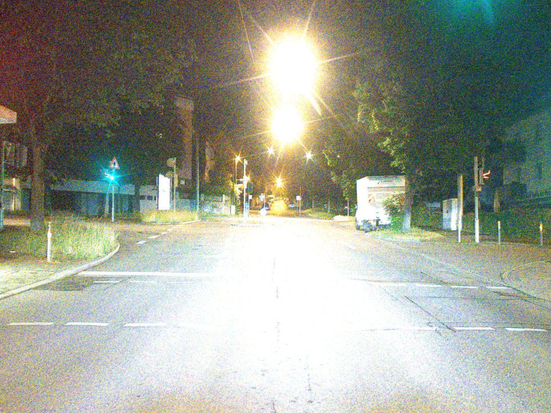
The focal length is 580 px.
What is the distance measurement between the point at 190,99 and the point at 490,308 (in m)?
67.6

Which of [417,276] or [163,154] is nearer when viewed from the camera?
[417,276]

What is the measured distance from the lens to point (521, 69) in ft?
88.9

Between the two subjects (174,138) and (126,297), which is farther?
(174,138)

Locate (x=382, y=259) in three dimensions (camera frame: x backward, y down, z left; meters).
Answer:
(-16.84, 1.48, -3.12)

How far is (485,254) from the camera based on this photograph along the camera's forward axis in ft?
59.0

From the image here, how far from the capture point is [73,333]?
6.90 m

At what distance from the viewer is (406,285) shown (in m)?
11.2

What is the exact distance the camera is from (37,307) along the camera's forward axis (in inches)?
345

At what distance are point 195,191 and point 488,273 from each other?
5811cm

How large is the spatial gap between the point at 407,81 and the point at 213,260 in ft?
45.0

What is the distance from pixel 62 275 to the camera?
39.0ft

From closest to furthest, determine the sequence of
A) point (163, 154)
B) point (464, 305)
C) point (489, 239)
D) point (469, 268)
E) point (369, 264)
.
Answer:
point (464, 305), point (469, 268), point (369, 264), point (489, 239), point (163, 154)

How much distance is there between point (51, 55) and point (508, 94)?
69.0ft

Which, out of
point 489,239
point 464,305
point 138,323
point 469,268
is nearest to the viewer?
point 138,323

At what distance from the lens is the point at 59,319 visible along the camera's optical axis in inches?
307

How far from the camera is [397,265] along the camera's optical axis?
15.3 m

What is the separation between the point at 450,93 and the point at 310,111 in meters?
16.4

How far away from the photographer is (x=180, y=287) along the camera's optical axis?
1072 centimetres

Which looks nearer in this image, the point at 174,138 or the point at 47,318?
the point at 47,318

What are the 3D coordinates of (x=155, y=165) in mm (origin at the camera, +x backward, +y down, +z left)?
(-48337, -3245, 9922)

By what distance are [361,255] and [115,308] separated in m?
10.7

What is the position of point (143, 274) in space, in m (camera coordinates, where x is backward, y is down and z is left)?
(-12.67, 1.40, 2.86)
